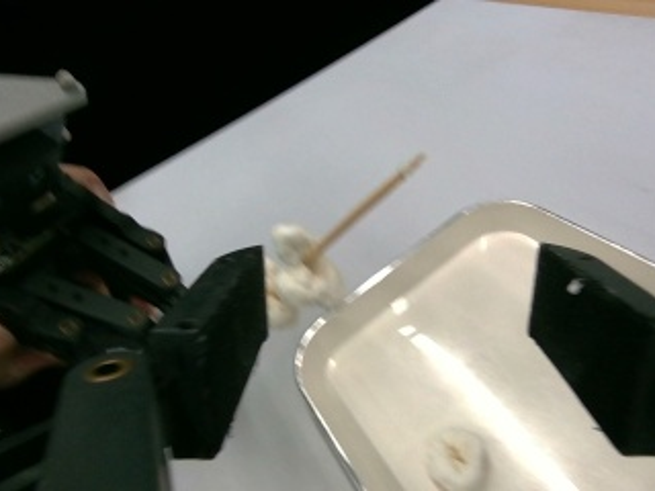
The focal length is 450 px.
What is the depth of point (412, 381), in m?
0.206
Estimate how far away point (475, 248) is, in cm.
24.9
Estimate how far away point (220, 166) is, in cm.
43.2
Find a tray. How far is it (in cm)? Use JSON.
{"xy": [420, 363], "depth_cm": 21.1}
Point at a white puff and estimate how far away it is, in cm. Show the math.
Position in the image: (453, 444)
Edges: (426, 459), (486, 459)
Size in the image = 486 − 426 = 60 px
Real size ≈ 2.4 cm
Distance from the camera = focal length × real size ÷ size in the image = 450 × 2.4 ÷ 60 = 18.0 cm
